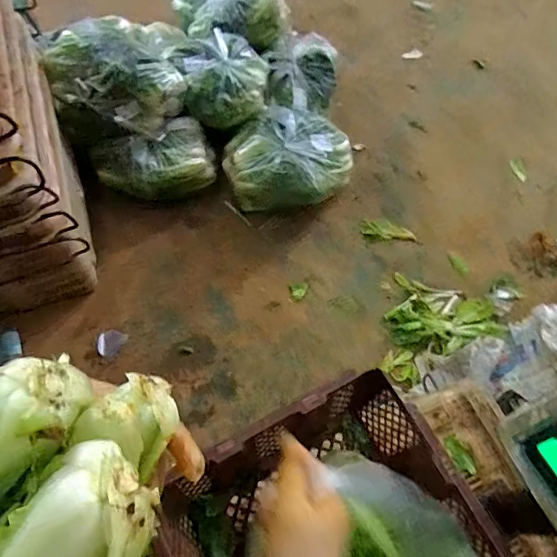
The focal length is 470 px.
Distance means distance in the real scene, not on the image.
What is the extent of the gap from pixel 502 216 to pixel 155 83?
3.794 feet

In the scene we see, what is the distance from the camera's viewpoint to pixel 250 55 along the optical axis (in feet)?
4.889

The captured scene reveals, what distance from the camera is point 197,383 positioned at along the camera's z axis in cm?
130.5

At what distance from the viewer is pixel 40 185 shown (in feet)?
2.967

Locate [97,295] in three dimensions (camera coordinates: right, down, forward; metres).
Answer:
(-0.536, 0.052, 1.392)

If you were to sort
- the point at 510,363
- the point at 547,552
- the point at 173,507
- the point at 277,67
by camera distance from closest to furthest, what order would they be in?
the point at 173,507 → the point at 547,552 → the point at 510,363 → the point at 277,67

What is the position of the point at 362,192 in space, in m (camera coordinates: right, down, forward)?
(0.274, -0.281, 1.536)

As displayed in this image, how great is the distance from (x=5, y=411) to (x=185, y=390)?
105.0 cm

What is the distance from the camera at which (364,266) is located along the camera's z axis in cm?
144.1

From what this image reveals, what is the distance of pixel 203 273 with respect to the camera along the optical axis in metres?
1.406

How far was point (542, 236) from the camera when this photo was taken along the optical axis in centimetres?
145.0

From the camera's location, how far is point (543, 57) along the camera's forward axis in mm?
1820

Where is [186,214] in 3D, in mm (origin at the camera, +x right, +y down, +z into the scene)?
(-280, -195, 1435)

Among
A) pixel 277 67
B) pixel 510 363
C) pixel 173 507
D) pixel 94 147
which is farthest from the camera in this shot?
pixel 277 67

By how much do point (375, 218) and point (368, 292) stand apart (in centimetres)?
25.7

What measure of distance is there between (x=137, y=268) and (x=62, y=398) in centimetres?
121.7

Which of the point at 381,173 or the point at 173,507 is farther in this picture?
the point at 381,173

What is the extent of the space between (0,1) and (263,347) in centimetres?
109.7

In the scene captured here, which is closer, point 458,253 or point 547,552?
point 547,552

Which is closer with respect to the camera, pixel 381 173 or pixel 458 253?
pixel 458 253

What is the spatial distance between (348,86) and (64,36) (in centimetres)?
98.3

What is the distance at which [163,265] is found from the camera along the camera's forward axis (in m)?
1.410

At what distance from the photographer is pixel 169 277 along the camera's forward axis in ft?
4.601
